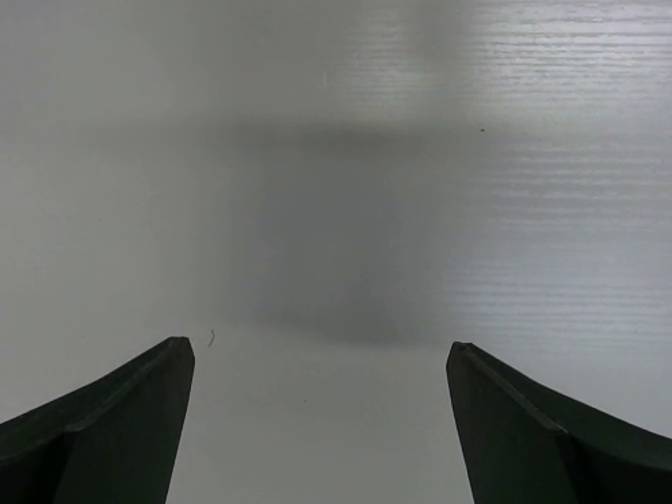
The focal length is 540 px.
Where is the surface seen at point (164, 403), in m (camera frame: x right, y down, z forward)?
(-0.040, 0.036, 0.123)

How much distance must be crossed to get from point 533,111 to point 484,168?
0.090 ft

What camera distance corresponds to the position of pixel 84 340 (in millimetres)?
284

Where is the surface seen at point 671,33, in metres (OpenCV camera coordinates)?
(0.117, -0.077, 0.191)

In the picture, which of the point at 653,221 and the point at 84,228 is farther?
the point at 84,228

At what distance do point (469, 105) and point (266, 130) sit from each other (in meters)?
0.083

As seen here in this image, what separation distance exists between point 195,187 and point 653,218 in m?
0.193

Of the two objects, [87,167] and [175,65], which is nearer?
[175,65]

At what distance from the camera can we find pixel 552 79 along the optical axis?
0.665 feet

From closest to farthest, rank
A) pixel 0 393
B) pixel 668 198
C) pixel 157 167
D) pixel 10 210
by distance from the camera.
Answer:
pixel 668 198 < pixel 157 167 < pixel 10 210 < pixel 0 393

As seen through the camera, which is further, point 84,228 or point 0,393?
point 0,393

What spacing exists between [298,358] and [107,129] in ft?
0.457

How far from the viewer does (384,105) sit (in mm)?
216

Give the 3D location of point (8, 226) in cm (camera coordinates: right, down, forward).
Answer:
(-16.7, -1.3, 26.7)

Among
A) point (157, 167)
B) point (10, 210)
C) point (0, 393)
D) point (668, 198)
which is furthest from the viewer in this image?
point (0, 393)

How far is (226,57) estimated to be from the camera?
220mm

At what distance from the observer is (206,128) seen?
0.232 m

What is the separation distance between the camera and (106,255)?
26.3 cm

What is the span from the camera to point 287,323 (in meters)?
0.258

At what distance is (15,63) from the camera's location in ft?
0.774

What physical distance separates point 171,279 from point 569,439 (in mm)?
217

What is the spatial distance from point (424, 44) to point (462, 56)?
1.5 cm

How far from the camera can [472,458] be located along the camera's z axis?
0.125 meters
